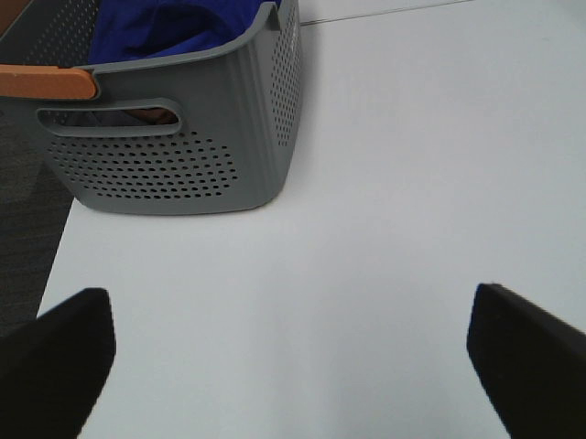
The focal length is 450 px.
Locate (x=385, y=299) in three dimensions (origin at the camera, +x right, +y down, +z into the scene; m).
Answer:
(0.080, 0.086, 0.389)

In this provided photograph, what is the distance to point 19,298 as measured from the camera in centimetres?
123.3

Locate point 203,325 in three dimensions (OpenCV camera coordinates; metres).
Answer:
(-0.076, 0.109, 0.394)

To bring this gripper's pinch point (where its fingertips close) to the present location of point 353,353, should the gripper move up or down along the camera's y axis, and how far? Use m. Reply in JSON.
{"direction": "down", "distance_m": 0.092}

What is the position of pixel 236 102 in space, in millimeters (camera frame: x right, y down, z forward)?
(-43, -76, 356)

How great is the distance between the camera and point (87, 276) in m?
0.443

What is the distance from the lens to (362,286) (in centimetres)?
40.0

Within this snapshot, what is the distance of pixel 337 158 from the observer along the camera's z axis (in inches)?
19.74

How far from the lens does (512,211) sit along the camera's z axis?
1.415ft

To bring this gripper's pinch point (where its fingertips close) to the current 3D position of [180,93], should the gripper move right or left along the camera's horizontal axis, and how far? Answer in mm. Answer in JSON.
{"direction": "left", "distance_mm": 83}

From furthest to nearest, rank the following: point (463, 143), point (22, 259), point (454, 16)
point (22, 259) > point (454, 16) > point (463, 143)

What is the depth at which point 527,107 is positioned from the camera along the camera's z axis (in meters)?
0.517

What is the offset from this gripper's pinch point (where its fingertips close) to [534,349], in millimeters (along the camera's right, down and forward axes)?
(50, -1, -27)

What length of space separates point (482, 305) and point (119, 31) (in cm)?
54.0

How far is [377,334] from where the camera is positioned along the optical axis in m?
0.371

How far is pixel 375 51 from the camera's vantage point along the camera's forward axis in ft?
2.031

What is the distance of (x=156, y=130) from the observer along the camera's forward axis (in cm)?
36.7

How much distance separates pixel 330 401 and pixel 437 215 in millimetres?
200

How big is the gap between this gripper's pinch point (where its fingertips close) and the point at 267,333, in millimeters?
275

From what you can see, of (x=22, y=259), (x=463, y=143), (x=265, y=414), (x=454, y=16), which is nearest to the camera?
(x=265, y=414)

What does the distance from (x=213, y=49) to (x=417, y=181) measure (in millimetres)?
253

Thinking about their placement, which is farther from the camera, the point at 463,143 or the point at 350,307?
the point at 463,143

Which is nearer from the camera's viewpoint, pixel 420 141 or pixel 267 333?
pixel 267 333

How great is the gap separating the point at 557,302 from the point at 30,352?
394 millimetres

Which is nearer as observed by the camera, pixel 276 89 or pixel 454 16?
pixel 276 89

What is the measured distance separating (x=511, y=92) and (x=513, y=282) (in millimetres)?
256

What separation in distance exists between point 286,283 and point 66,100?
0.234 meters
